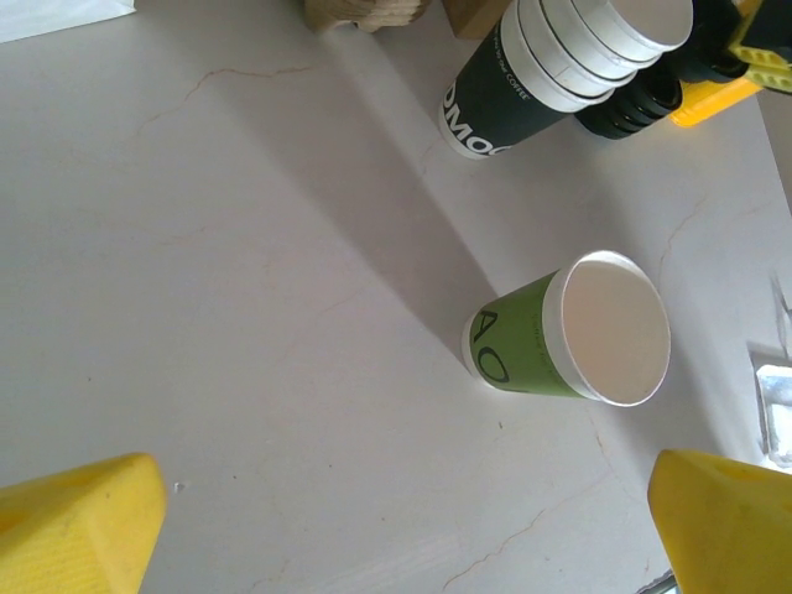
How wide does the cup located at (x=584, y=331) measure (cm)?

Just about 7.8 centimeters.

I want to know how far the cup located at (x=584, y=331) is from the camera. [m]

0.262 meters or so.

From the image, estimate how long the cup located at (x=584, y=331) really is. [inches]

Looks like 4.5 inches.

